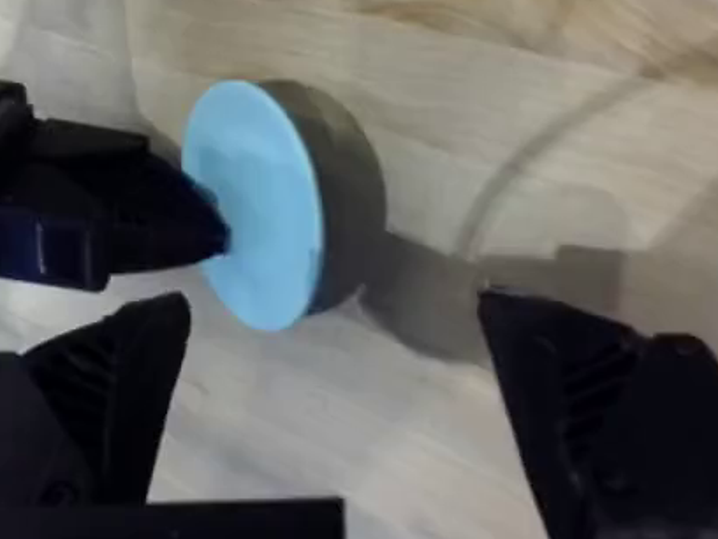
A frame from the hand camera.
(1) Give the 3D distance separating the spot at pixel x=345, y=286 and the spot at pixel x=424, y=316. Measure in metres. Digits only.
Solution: 0.041
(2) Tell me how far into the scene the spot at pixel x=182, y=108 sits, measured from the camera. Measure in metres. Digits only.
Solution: 0.329
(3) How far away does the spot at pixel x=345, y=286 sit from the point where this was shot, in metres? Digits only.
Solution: 0.308
